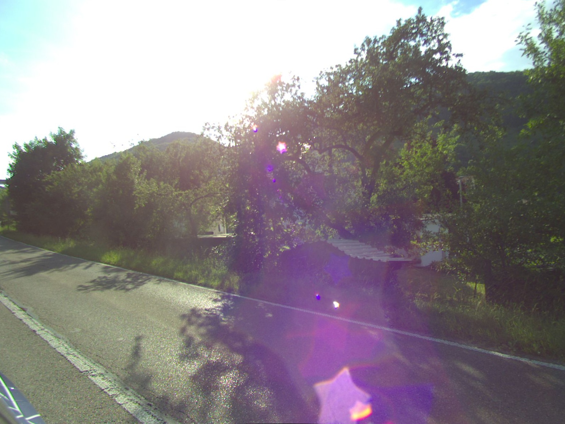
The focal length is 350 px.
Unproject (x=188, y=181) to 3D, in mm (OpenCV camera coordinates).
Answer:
(-5697, -1805, 21361)

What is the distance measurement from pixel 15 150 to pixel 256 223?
27.5 metres

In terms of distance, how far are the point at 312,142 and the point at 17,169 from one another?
26832mm

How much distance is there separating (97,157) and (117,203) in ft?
57.2

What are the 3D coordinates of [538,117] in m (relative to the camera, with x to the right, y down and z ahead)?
(4.30, -1.54, 5.90)

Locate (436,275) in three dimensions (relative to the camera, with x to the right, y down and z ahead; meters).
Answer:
(6.36, 2.53, 14.49)

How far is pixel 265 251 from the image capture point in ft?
30.0

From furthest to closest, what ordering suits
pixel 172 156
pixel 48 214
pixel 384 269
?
pixel 48 214 > pixel 172 156 > pixel 384 269

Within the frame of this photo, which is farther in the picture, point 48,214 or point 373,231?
point 48,214

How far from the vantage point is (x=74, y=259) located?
40.6ft

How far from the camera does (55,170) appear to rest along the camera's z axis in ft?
98.7

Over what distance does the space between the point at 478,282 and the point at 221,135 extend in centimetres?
1050

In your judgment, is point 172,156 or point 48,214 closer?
point 172,156

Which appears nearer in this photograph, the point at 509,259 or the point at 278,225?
the point at 509,259

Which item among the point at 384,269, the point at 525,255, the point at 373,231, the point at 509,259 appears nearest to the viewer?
the point at 525,255

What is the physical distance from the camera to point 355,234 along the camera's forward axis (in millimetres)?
11078

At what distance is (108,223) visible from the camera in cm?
1720

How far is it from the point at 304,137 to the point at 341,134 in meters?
1.24

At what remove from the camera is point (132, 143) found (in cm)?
2601

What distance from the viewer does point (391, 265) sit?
8301mm

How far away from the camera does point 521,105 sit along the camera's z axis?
5.07 metres

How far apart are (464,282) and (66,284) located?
1250 centimetres

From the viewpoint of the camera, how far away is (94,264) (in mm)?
10950
